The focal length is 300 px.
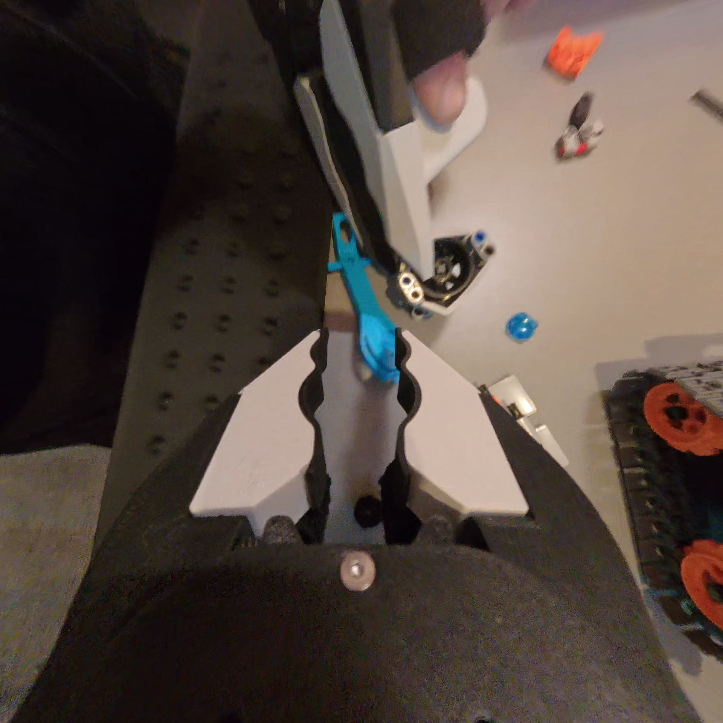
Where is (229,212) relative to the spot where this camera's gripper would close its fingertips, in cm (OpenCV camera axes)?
(-7.5, -6.9, 1.9)

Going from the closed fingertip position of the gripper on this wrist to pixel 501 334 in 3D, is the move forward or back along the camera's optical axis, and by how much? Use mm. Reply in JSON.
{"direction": "forward", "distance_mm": 29}

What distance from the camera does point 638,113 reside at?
0.208 metres

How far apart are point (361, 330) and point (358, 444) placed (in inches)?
2.51

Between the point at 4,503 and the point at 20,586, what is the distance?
0.232m

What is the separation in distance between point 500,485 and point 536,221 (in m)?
0.190

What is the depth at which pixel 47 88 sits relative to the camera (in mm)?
124

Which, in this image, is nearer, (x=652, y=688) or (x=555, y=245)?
(x=652, y=688)

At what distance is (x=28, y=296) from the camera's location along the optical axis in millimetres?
138

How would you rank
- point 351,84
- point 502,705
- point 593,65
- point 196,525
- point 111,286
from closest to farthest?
1. point 502,705
2. point 196,525
3. point 351,84
4. point 111,286
5. point 593,65

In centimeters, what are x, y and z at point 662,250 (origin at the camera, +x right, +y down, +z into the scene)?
(18.9, -7.0, 19.0)

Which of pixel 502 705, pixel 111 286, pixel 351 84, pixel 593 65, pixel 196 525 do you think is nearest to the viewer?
pixel 502 705

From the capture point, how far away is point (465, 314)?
0.183 metres

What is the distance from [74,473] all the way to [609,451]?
1238 millimetres

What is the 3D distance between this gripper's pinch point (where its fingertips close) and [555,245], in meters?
0.140

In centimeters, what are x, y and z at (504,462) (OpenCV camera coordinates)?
(3.4, 2.4, 7.2)

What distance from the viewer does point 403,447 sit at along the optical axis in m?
0.076

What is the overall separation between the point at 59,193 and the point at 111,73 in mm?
66

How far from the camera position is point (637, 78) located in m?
0.213

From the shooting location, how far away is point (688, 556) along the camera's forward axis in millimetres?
147

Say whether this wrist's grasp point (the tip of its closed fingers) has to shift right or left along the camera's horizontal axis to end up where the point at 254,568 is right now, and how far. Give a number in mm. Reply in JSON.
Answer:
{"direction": "left", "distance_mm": 18}

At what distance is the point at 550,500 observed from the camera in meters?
0.064

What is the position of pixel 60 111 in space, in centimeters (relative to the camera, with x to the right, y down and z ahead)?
(-12.9, -10.7, 13.0)

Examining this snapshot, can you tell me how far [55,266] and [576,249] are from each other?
11.21 inches

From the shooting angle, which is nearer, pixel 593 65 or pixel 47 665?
pixel 47 665

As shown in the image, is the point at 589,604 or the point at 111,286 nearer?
the point at 589,604

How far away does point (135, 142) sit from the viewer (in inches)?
6.47
